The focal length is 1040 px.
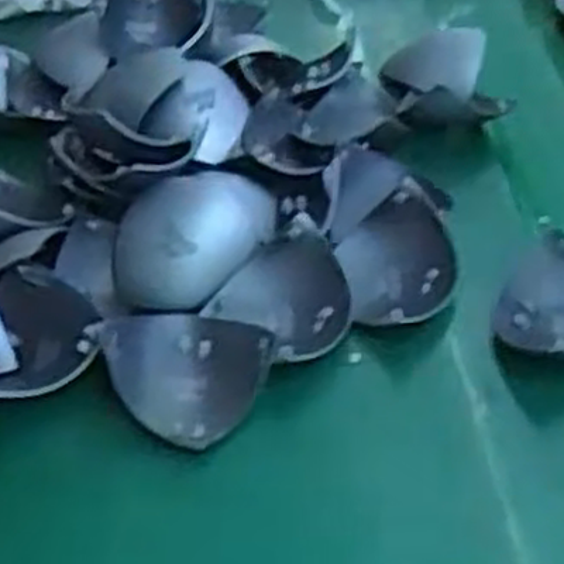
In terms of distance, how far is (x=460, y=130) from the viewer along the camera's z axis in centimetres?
52.2

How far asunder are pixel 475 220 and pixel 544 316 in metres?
0.063

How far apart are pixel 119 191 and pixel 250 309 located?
0.287ft

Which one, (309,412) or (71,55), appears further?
(71,55)

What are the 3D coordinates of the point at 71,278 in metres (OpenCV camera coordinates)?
(-0.084, -0.002, 0.426)

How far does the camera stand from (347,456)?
38.8 centimetres

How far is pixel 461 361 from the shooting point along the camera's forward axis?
40.6cm

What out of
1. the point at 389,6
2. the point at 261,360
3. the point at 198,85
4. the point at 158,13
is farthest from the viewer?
the point at 389,6

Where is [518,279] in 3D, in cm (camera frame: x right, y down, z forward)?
(9.6, -0.1, 41.7)

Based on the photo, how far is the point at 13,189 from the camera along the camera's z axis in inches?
19.29

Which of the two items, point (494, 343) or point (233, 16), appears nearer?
point (494, 343)

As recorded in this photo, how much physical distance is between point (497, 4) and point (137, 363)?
15.57 inches

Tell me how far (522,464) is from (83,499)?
0.528ft

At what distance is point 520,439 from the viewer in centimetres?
37.9

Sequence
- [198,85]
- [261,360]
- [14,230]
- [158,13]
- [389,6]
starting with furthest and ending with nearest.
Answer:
1. [389,6]
2. [158,13]
3. [198,85]
4. [14,230]
5. [261,360]

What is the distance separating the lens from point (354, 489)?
1.233 ft

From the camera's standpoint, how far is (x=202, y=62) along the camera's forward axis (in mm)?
506

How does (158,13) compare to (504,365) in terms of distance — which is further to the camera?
(158,13)

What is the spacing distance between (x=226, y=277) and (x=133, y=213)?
4.6 centimetres

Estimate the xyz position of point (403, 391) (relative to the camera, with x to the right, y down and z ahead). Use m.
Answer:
(0.047, 0.042, 0.402)

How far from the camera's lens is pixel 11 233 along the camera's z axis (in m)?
0.436

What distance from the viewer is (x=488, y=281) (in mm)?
424

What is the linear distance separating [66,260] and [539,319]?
0.626ft
